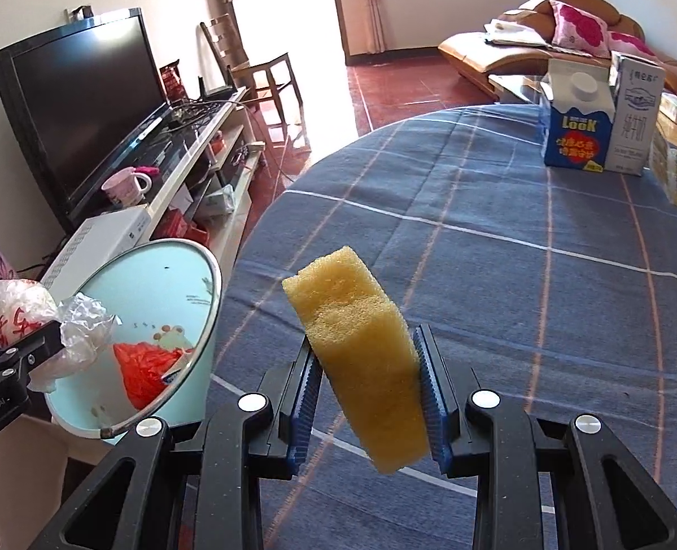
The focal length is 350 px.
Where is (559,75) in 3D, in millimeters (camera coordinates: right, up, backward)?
(214, 192, -249)

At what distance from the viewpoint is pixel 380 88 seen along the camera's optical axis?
237.7cm

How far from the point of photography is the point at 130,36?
33.36 inches

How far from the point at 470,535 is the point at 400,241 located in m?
0.204

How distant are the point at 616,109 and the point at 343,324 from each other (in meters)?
0.345

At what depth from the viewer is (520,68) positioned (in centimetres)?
151.0

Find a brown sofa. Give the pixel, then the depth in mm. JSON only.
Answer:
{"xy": [542, 26], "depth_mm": 1674}

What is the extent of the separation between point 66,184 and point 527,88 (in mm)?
1364

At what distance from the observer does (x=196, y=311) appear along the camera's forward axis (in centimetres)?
40.2

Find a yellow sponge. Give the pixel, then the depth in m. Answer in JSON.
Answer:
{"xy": [357, 348], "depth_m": 0.100}

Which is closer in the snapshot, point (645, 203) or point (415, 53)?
point (645, 203)

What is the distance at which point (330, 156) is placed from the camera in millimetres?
365

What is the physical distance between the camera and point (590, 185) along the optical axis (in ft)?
0.882

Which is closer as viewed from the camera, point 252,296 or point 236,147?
point 252,296

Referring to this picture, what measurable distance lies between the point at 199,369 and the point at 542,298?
0.241 meters

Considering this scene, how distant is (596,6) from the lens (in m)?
1.506

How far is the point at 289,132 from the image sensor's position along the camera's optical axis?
6.712 ft

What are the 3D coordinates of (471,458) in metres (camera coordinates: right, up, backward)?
(0.027, -0.039, -0.062)
